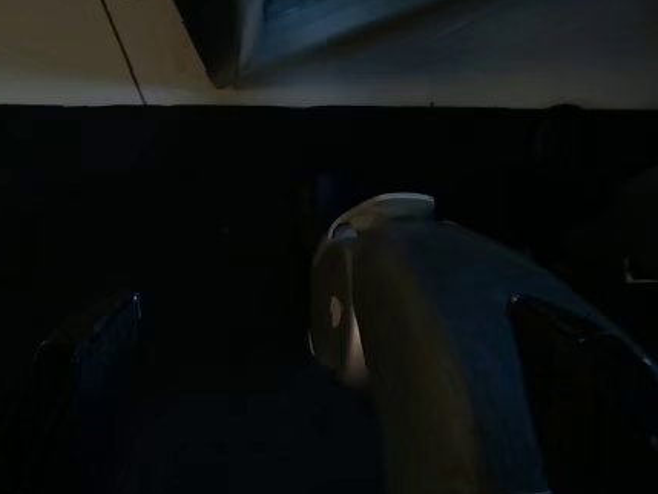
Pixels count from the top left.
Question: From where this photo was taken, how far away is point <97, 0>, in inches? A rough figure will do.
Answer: 24

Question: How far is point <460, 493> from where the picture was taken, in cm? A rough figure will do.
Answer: 13

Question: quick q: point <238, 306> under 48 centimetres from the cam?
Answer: No

